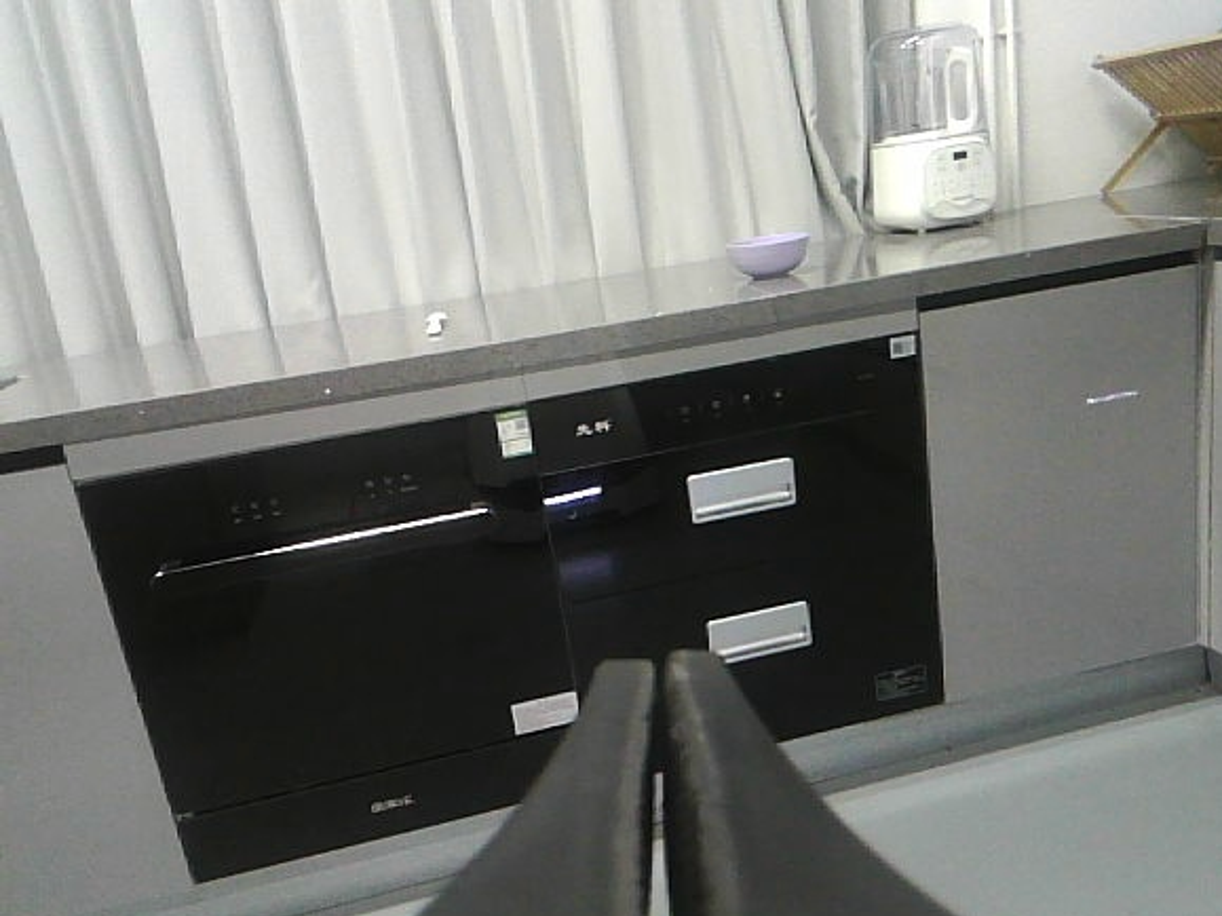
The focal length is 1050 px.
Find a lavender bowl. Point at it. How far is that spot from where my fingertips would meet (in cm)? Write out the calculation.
Where the fingertips would meet: at (656, 726), depth ≈ 12.0 cm
Lavender bowl: at (769, 254), depth ≈ 161.8 cm
Forward = object depth - fingertip depth = 161.8 - 12.0 = 149.8 cm
Right of the fingertips ≈ 17.8 cm
Down from the fingertips ≈ -35.5 cm
Distance = √(forward² + right² + down²) = √(149.8² + 17.8² + (-35.5)²) = 155.0 cm
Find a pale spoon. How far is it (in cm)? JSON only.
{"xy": [437, 326], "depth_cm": 160.5}
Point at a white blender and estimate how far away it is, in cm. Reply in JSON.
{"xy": [927, 129], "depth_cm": 200.3}
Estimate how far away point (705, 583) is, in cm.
159.0
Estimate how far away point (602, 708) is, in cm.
10.5
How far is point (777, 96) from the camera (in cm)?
203.8
